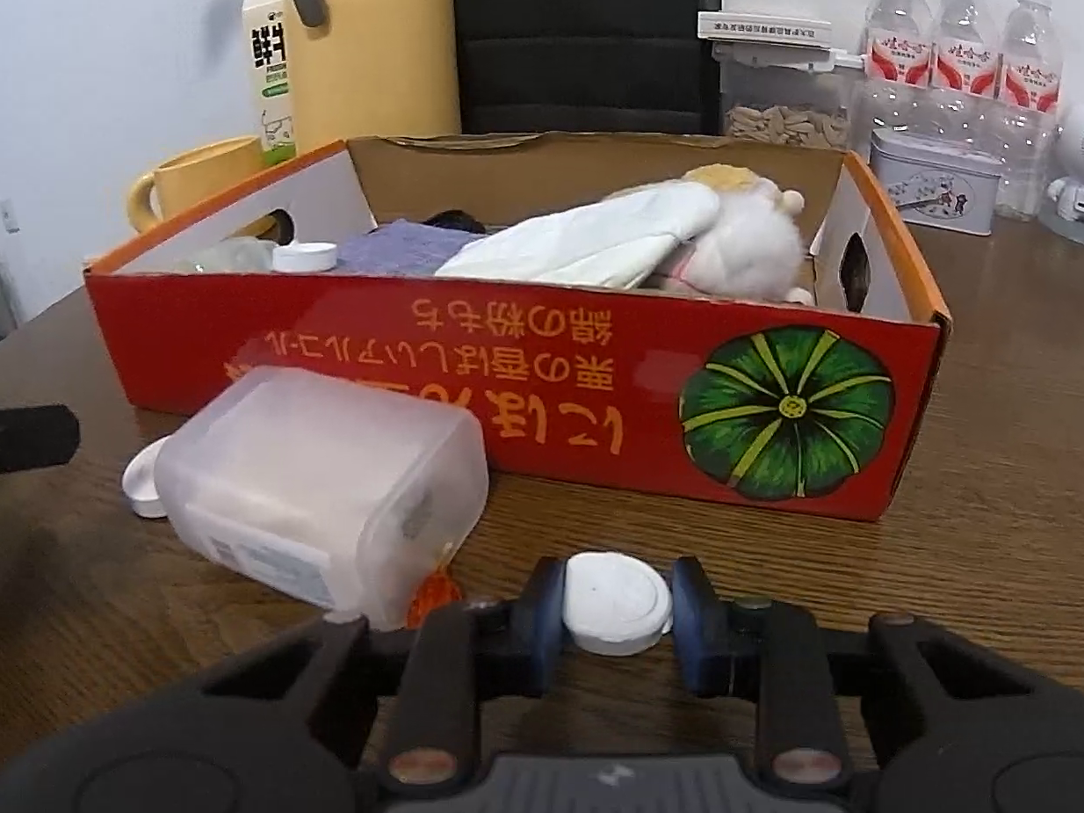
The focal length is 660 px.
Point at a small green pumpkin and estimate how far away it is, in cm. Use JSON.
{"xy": [784, 410], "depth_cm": 17.4}
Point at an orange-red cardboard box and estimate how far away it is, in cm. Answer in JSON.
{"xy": [731, 402], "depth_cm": 17.6}
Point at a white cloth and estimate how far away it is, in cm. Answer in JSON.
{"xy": [609, 243], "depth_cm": 21.4}
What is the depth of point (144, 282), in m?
0.196
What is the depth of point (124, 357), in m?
0.228
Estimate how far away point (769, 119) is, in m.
0.455
